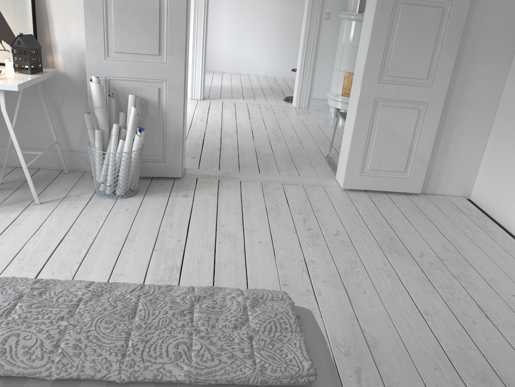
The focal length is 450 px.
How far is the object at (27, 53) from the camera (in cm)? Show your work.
Edges: (27, 34), (27, 73)
Actual size ≈ 25.6 cm
Apparent size = 73 - 34 = 39 px
Depth = focal length * actual size / apparent size = 450 * 25.6 / 39 = 295.4 cm
